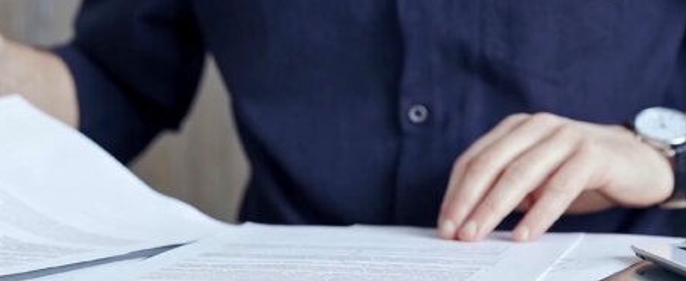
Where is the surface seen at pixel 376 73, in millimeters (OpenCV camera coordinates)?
(28, -56, 1024)

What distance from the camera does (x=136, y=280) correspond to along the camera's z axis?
1.87ft

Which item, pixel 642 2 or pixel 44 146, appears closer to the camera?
pixel 44 146

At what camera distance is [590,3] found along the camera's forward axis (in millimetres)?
1008

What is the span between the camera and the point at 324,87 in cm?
106

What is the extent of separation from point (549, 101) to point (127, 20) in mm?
436

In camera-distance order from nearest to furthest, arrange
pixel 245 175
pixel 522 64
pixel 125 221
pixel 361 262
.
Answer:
pixel 361 262, pixel 125 221, pixel 522 64, pixel 245 175

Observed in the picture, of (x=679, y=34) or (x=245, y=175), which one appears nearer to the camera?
(x=679, y=34)

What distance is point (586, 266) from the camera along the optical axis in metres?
0.60

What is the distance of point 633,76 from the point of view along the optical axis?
1.04 meters

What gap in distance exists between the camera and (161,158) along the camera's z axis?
1.78m

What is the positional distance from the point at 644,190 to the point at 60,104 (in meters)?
0.56

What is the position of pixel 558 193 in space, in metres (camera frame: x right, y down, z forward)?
(0.13, 0.03, 0.72)

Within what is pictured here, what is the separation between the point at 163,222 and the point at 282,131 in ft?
1.12

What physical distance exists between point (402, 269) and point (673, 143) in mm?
316

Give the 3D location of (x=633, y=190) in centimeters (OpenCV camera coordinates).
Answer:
(19, 3, 80)

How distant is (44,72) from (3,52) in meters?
0.10

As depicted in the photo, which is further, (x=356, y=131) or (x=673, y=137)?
(x=356, y=131)

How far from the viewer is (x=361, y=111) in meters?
1.03

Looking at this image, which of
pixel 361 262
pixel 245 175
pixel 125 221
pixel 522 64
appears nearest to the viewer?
pixel 361 262

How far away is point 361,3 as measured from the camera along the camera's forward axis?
3.34ft

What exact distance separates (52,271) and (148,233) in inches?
4.6

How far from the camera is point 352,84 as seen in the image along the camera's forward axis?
3.40ft
